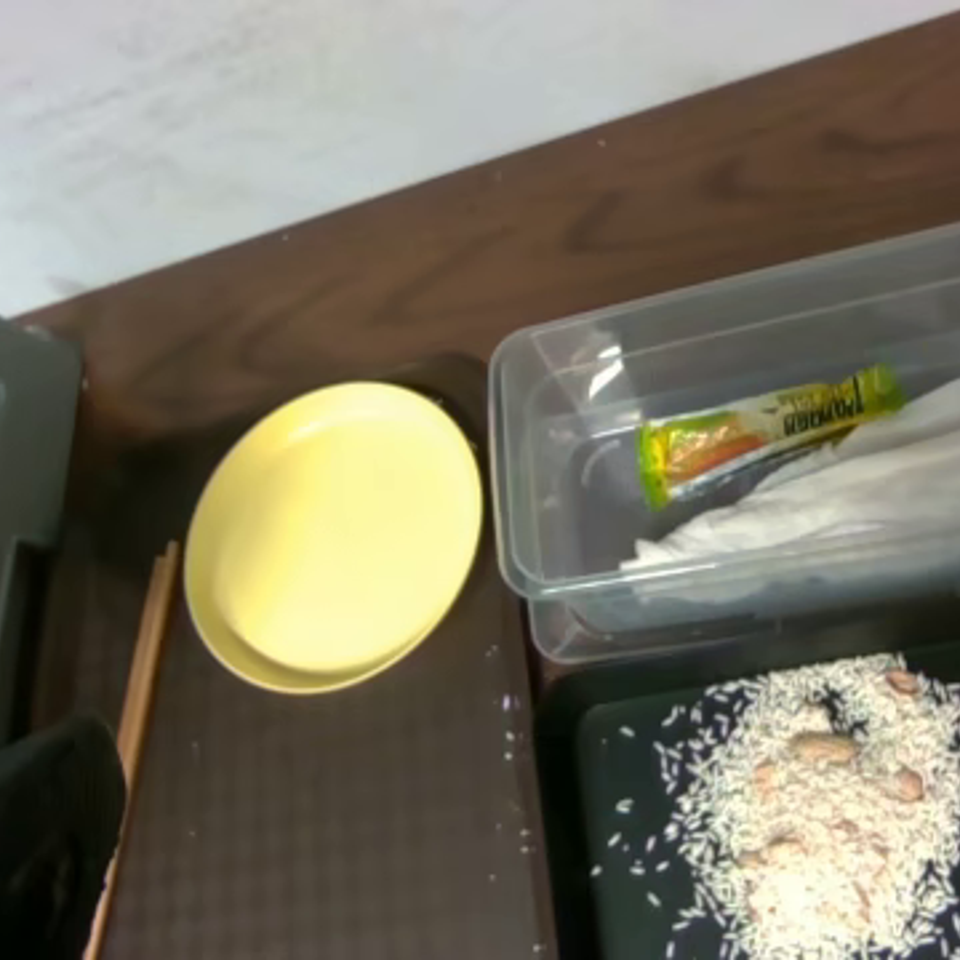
Getting the fingertips onto the brown tray near (334, 841) requires moving 10.3 cm to the left, 27.6 cm down and 24.6 cm forward.
